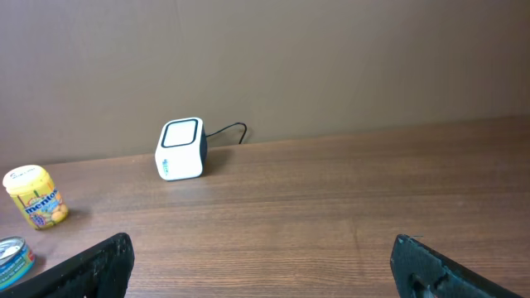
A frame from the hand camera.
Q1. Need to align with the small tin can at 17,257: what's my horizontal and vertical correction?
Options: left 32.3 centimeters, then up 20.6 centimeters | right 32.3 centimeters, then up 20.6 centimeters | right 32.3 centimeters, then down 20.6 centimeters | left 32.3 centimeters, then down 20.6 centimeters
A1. left 32.3 centimeters, then down 20.6 centimeters

